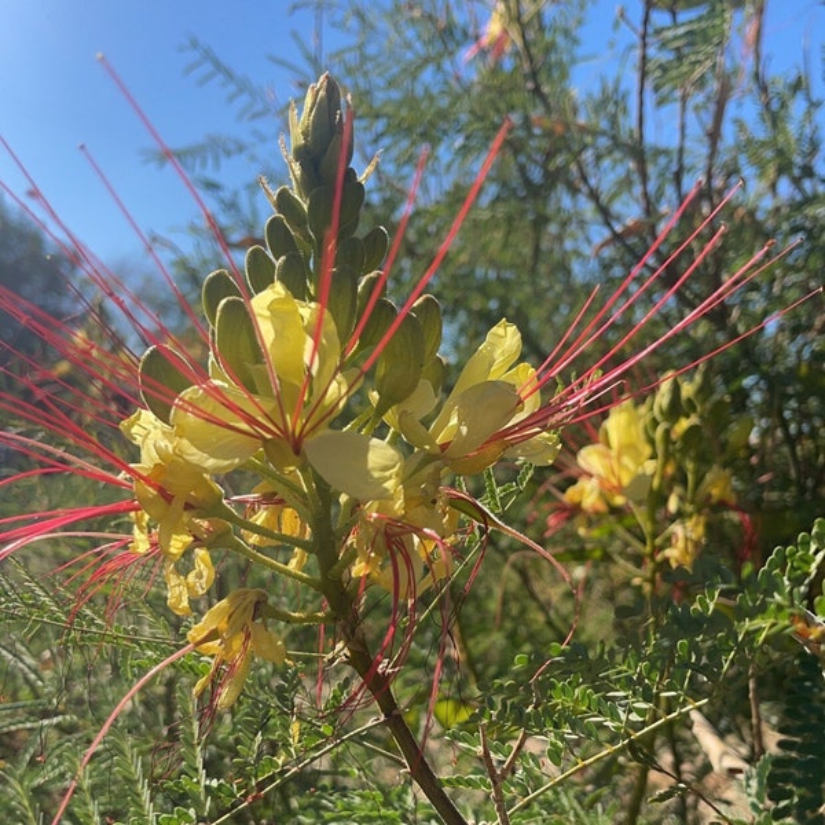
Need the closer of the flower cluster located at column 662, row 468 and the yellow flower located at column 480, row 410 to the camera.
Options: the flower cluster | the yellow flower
the yellow flower
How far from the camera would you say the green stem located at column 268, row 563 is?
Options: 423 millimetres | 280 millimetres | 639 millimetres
280 millimetres
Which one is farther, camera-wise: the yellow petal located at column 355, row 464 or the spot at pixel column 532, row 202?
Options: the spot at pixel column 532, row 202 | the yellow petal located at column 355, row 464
the spot at pixel column 532, row 202
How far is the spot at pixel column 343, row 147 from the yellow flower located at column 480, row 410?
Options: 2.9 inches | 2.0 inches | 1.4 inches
2.9 inches
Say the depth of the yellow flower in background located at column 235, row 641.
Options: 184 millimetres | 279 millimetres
279 millimetres
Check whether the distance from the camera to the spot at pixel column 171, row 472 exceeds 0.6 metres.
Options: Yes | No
No
